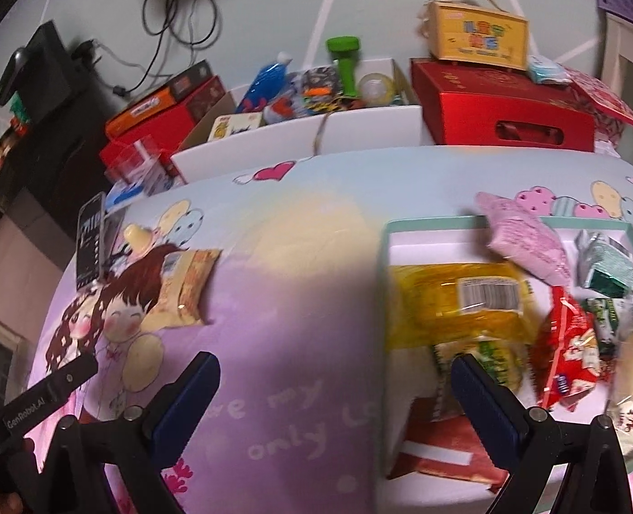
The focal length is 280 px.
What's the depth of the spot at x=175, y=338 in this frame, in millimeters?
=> 238 mm, roughly.
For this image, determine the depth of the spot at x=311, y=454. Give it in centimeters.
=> Looks like 15.6 cm.
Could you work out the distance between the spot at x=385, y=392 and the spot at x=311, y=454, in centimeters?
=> roughly 6.8 cm
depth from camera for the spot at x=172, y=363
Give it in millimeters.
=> 223 mm, roughly.
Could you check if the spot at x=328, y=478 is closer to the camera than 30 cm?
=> Yes.
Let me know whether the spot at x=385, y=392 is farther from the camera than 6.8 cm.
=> Yes.
